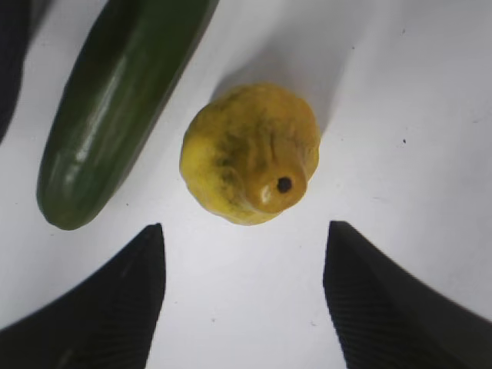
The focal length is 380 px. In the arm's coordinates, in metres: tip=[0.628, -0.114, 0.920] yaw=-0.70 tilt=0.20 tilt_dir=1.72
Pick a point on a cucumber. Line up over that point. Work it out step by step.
Cucumber: at (115, 108)
Going straight down, the gripper lands at: (255, 209)
Offset right in the image: about -0.079 m
Offset up in the image: about 0.033 m
Image right, in the arm's axes = (cos(yaw), sin(yaw)) = (cos(-0.70), sin(-0.70)) = (0.765, -0.644)
Image up, in the arm's axes = (-sin(yaw), cos(yaw)) = (0.644, 0.765)
Move = offset right * image right + offset up * image up = -0.079 * (0.765, -0.644) + 0.033 * (0.644, 0.765) = (-0.039, 0.076) m
Goal = tip + move = (0.628, -0.114) + (-0.039, 0.076) = (0.589, -0.038) m
Distance to move = sqrt((-0.039)^2 + 0.076^2) = 0.085 m
Lined up already (within 0.02 m)? 0.085 >= 0.02, so no
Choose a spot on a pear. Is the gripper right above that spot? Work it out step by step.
Pear: at (250, 154)
Going straight down, the gripper lands at: (255, 209)
Offset right in the image: about -0.004 m
Offset up in the image: about 0.020 m
Image right, in the arm's axes = (cos(yaw), sin(yaw)) = (cos(-0.70), sin(-0.70)) = (0.765, -0.644)
Image up, in the arm's axes = (-sin(yaw), cos(yaw)) = (0.644, 0.765)
Move = offset right * image right + offset up * image up = -0.004 * (0.765, -0.644) + 0.020 * (0.644, 0.765) = (0.010, 0.018) m
Goal = tip + move = (0.628, -0.114) + (0.010, 0.018) = (0.638, -0.096) m
Distance to move = sqrt(0.010^2 + 0.018^2) = 0.021 m
Lined up (within 0.02 m)? 0.021 >= 0.02, so no
